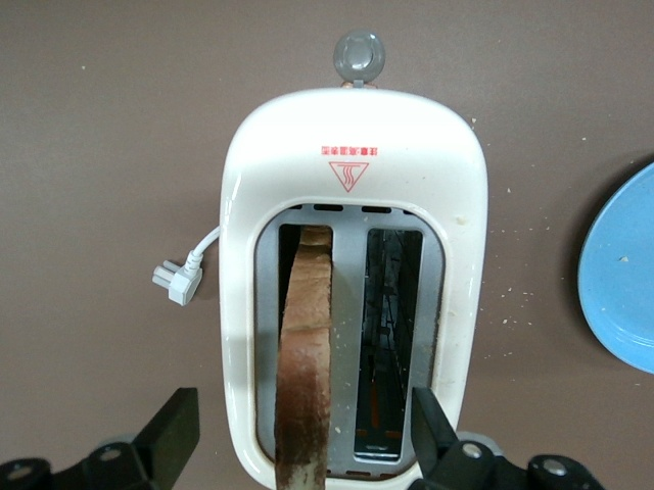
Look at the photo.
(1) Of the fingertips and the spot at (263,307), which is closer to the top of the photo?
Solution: The spot at (263,307).
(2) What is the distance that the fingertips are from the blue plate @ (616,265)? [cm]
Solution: 30.3 centimeters.
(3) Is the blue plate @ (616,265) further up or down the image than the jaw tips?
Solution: Up.
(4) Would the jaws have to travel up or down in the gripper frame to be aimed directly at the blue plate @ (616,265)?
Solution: Up.
